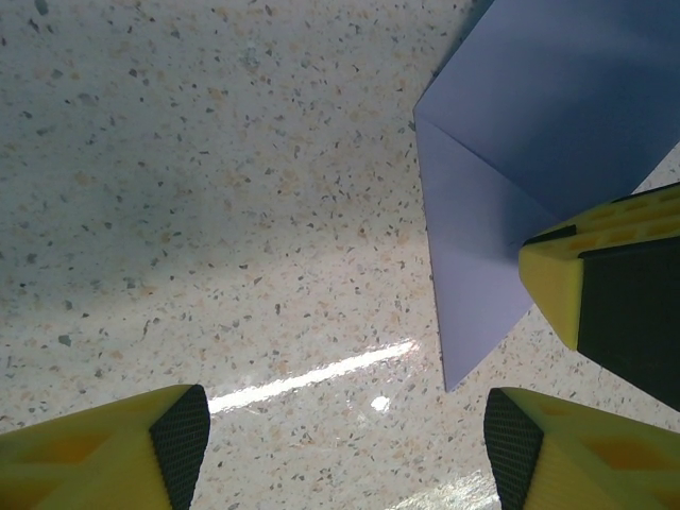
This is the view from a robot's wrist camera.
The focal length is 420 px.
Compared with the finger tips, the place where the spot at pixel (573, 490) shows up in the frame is lower.
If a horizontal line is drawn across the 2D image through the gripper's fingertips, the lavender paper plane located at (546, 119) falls above it.
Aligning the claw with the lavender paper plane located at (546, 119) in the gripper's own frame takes 9.2cm to the right and 4.2cm up.
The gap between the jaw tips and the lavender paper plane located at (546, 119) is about 16.5cm.
